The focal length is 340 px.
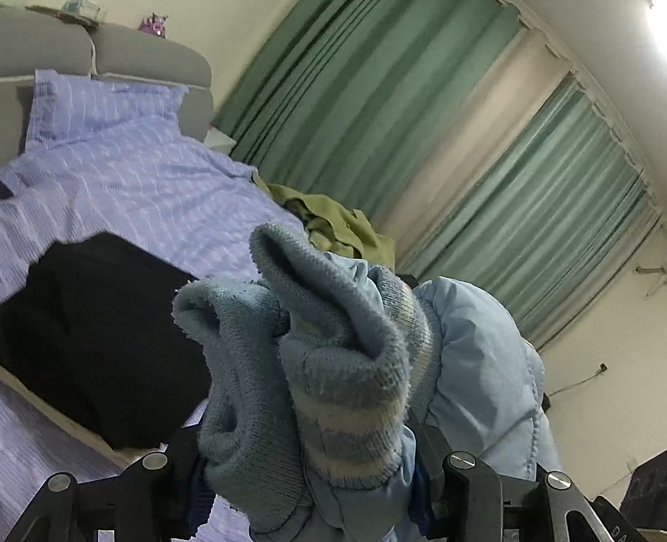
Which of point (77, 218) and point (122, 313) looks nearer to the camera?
point (122, 313)

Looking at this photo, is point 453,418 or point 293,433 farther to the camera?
point 453,418

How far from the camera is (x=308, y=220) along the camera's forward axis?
4.990 ft

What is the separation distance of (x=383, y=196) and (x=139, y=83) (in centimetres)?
177.5

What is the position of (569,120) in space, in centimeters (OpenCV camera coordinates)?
(179.1, -118.9, 195.8)

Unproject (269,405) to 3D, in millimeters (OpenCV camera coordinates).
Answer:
(-15, 31, 75)

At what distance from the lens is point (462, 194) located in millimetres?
2293

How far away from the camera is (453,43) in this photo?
1885mm

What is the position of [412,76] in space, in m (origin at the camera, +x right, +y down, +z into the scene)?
(0.549, -1.330, 2.029)

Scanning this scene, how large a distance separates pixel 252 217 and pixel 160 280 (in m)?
0.808

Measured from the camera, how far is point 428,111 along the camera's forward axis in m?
2.110

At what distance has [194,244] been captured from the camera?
0.838 metres

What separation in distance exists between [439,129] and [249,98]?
1.317 meters

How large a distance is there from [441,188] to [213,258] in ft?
6.243

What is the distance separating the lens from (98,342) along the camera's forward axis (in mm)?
322

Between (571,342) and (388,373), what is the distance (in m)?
3.432

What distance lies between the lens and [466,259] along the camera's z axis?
245.6 centimetres

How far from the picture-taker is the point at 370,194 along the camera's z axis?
7.853 feet

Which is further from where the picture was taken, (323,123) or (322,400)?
(323,123)

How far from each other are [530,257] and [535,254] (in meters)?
0.056

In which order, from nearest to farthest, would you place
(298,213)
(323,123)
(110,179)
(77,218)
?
(77,218) < (110,179) < (298,213) < (323,123)

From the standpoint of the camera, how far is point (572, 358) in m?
2.515

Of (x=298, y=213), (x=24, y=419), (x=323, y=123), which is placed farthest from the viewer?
(x=323, y=123)
